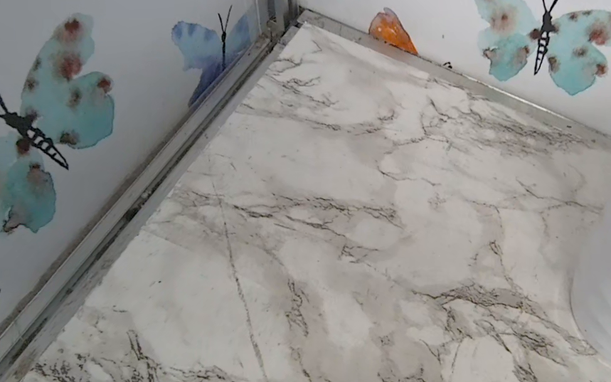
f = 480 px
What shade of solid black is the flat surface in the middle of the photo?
It's whitish with grey marbling, not black.
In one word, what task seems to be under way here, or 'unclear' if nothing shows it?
Unclear
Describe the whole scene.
A whitish, marble-patterned surface with grey and brown veins fills most of the view, with nothing clearly resting on its middle. White panels decorated with watercolour-style butterflies in teal, blue and orange stand along its edges, with metallic-looking strips where they meet the surface. A pale, smooth shape shows at the right edge.
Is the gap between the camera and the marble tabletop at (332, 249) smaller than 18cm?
No
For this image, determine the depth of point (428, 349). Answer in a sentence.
I'd say 33.0cm.
